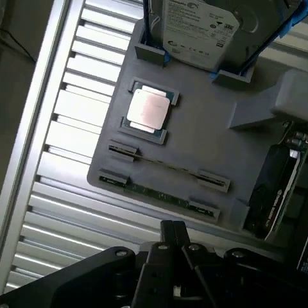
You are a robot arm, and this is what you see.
What's the depth of the ram at [156, 194] in this frame?
=> around 30.4 cm
distance from camera to the processor at [148, 109]?
=> around 28.7 cm
Please determine how far apart the ram at [156, 194] and the processor at [148, 109] are.
=> around 10.1 cm
What is the depth value of the surface at [241, 75]?
=> around 27.3 cm
Which one is closer to the lens, the surface at [9, 18] or the surface at [36, 249], in this image?
=> the surface at [36, 249]
Is the distance from the camera to the surface at [285, 136] smaller than the distance from the camera to the surface at [243, 160]? Reply YES or NO.
=> YES
the depth at the surface at [170, 147]?
=> around 30.2 cm
From this vantage point, how far off is the surface at [212, 224]?
=> around 31.0 cm
